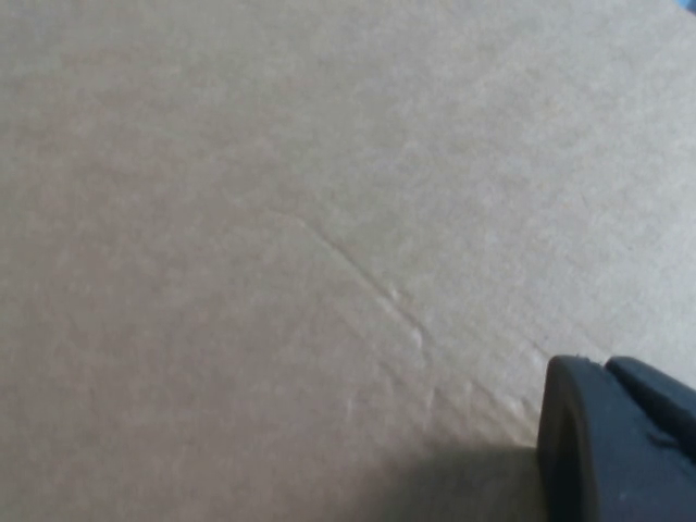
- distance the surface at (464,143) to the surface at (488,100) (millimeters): 20
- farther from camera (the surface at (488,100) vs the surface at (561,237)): surface at (488,100)
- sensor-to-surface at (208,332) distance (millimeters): 124
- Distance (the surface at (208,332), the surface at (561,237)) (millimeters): 86
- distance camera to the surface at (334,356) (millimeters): 127
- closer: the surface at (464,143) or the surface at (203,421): surface at (203,421)
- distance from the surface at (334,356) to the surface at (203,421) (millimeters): 27
